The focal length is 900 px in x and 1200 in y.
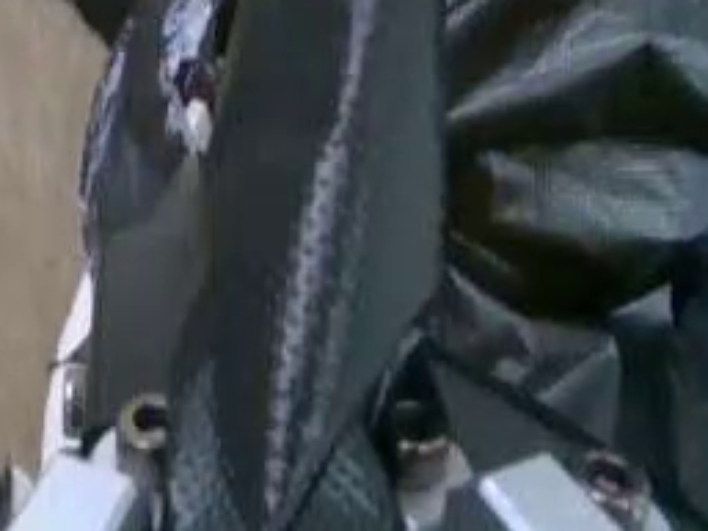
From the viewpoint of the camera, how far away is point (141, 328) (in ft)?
0.396

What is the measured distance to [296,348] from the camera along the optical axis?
90 millimetres

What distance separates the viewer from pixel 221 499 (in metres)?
0.088

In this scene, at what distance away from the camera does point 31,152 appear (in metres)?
0.475

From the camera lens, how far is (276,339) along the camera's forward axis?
3.57 inches

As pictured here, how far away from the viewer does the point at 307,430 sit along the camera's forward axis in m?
0.089

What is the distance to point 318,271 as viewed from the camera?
0.302ft
